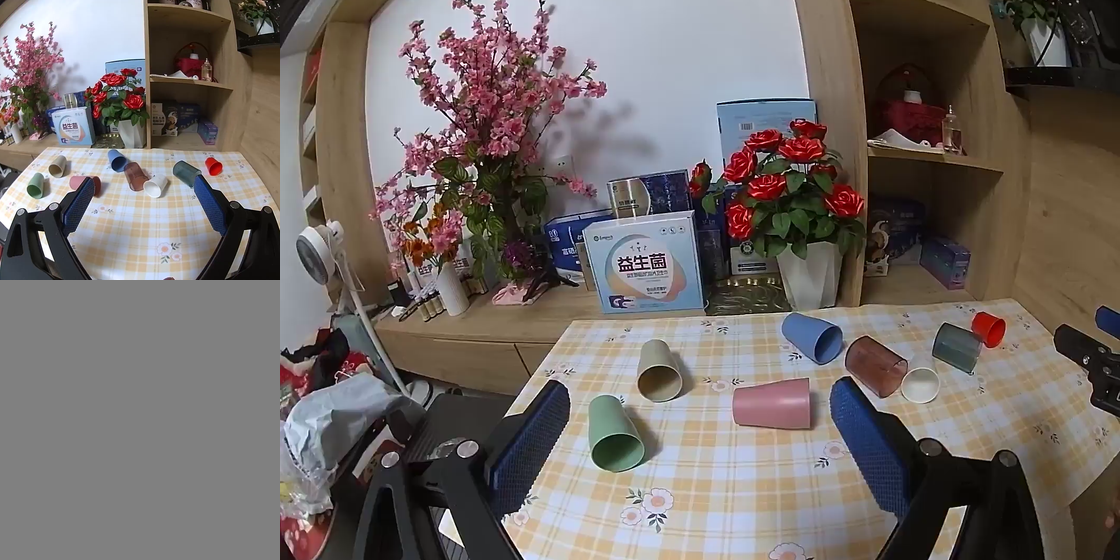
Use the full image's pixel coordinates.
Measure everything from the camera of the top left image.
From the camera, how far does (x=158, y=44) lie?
2.328 feet

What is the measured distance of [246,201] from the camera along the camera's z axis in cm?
32.4

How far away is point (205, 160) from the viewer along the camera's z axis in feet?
1.72

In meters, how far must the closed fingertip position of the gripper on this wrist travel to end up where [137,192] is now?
0.34

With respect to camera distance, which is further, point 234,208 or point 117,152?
point 117,152

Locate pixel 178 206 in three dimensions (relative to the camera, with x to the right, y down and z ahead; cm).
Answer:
(11.8, 20.7, 36.9)

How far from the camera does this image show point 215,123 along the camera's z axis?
2.388ft

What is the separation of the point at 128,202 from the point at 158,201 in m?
0.10

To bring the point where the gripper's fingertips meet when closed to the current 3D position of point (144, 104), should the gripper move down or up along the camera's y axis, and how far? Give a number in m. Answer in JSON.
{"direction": "up", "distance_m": 0.198}

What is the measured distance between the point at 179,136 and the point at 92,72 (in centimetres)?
77.8

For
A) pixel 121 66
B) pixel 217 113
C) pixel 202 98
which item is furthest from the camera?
pixel 202 98

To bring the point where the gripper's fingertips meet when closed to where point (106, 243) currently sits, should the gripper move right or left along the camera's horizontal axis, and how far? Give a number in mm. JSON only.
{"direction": "left", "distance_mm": 95}

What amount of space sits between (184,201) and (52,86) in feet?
4.12

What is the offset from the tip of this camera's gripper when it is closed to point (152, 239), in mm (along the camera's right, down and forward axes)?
(28, 219, 148)

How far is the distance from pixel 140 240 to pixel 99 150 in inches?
20.01

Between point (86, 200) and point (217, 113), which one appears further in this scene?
point (217, 113)

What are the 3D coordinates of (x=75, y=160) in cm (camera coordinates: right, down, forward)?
(-33.0, 9.9, 61.5)

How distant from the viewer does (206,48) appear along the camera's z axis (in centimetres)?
65.6

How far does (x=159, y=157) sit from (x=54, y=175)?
19.35 inches

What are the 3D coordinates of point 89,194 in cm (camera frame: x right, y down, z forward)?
(-4.2, 4.4, 9.7)

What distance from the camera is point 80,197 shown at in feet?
0.27

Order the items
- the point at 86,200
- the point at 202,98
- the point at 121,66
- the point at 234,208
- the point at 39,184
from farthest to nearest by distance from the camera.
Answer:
1. the point at 202,98
2. the point at 121,66
3. the point at 39,184
4. the point at 86,200
5. the point at 234,208

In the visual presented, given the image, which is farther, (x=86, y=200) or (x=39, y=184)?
(x=39, y=184)

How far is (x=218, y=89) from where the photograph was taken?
0.64 metres

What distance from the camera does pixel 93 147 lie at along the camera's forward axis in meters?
0.77

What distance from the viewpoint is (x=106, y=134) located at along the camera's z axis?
0.92 m

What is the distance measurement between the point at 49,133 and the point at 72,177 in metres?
0.85
